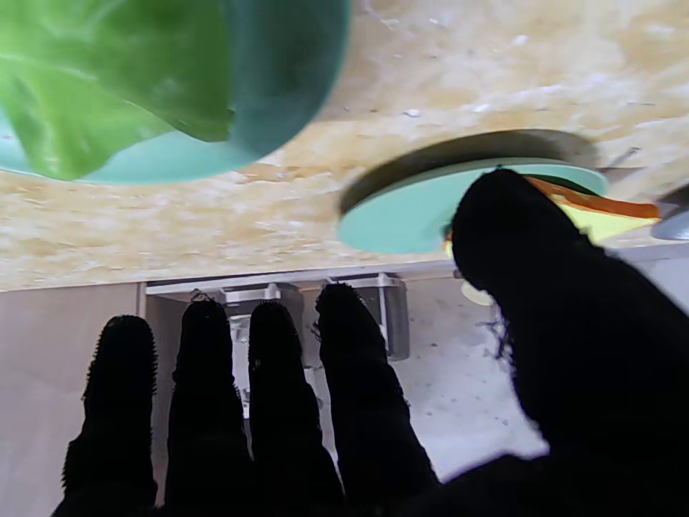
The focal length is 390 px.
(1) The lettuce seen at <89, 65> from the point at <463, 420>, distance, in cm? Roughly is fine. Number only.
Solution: 52
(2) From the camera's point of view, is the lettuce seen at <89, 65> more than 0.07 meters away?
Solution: Yes
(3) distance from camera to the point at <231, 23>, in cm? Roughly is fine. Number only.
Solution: 12
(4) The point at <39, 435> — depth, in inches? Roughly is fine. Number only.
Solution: 17
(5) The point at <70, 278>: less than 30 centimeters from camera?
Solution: No
